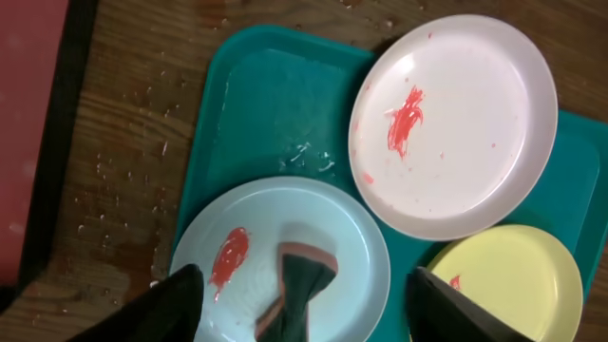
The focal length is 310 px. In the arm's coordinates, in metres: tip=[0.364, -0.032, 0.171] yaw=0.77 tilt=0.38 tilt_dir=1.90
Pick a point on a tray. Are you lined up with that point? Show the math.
Tray: at (286, 75)
Where the gripper would land: (270, 190)
Gap right in the image ≈ 0.014 m
Gap up in the image ≈ 0.095 m
Image right, in the arm's axes = (cos(yaw), sin(yaw)) = (cos(0.77), sin(0.77)) = (0.718, 0.696)
Image up, in the arm's axes = (-sin(yaw), cos(yaw)) = (-0.696, 0.718)
Move = gap right × image right + gap up × image up = 0.014 × (0.718, 0.696) + 0.095 × (-0.696, 0.718) = (-0.056, 0.078) m
Goal = tip + move = (0.364, -0.032) + (-0.056, 0.078) = (0.308, 0.046) m
Distance to move = √((-0.056)² + 0.078²) = 0.096 m
Lined up (within 0.02 m)? 0.096 ≥ 0.02, so no
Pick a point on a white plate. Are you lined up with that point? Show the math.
White plate: at (444, 180)
Where the gripper would land: (270, 190)
Gap right in the image ≈ 0.161 m
Gap up in the image ≈ 0.007 m
Image right, in the arm's axes = (cos(yaw), sin(yaw)) = (cos(0.77), sin(0.77)) = (0.718, 0.696)
Image up, in the arm's axes = (-sin(yaw), cos(yaw)) = (-0.696, 0.718)
Move = gap right × image right + gap up × image up = 0.161 × (0.718, 0.696) + 0.007 × (-0.696, 0.718) = (0.111, 0.117) m
Goal = tip + move = (0.364, -0.032) + (0.111, 0.117) = (0.475, 0.085) m
Distance to move = √(0.111² + 0.117²) = 0.161 m
Lined up (within 0.02 m)? 0.161 ≥ 0.02, so no
